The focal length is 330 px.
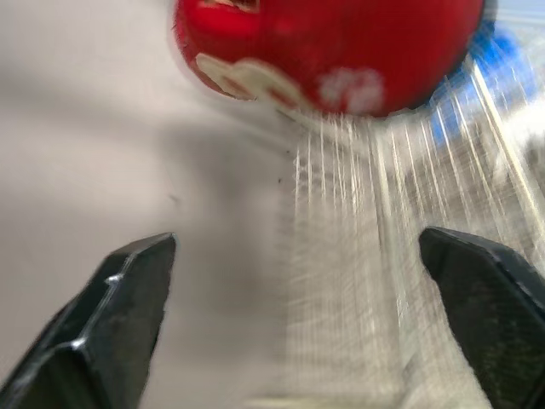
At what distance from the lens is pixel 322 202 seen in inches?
11.40

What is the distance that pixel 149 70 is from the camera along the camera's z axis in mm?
235

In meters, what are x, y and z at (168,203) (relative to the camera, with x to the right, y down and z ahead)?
(-0.064, -0.003, 0.206)

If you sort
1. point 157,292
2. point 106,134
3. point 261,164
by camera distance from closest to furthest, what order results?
point 157,292, point 106,134, point 261,164

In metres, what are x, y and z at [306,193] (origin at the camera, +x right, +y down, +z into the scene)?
(0.029, -0.012, 0.284)

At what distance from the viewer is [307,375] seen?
0.217 metres

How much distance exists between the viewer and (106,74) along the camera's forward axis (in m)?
0.214

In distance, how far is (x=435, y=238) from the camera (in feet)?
0.304

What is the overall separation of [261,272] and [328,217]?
87 mm

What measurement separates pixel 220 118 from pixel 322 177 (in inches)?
4.17

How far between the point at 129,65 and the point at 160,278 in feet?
0.634

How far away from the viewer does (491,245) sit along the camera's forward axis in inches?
2.97

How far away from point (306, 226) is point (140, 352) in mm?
205

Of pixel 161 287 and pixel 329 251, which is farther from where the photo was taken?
pixel 329 251

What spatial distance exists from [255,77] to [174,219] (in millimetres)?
104

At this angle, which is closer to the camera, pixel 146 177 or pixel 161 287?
pixel 161 287

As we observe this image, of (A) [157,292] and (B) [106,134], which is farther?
(B) [106,134]

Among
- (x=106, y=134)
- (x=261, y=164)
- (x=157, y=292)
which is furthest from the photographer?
(x=261, y=164)

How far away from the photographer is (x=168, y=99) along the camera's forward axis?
23.5 cm

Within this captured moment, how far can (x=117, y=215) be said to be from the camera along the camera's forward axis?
18.5 cm

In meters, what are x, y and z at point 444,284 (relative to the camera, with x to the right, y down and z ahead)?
(0.047, 0.021, 0.090)

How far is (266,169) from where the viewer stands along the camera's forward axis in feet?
0.880
